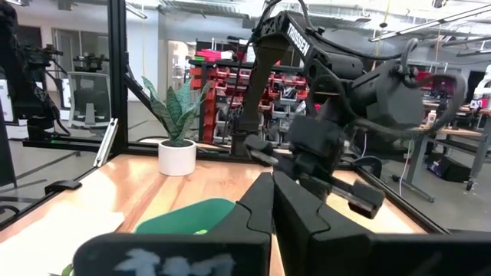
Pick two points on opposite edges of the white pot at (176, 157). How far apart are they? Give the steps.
Physical size ≈ 9.2 cm
Edges: (158, 157), (195, 157)
Apparent size = 195 − 158 = 37 px
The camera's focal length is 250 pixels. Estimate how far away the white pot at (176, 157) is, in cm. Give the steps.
Depth = focal length × physical size ÷ apparent size = 250 × 9.2 ÷ 37 = 62.2 cm
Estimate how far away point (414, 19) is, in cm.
436.7
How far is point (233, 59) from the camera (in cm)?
232.2
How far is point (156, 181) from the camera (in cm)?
58.7
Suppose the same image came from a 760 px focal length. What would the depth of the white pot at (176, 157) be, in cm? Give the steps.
Depth = focal length × physical size ÷ apparent size = 760 × 9.2 ÷ 37 = 189.0 cm
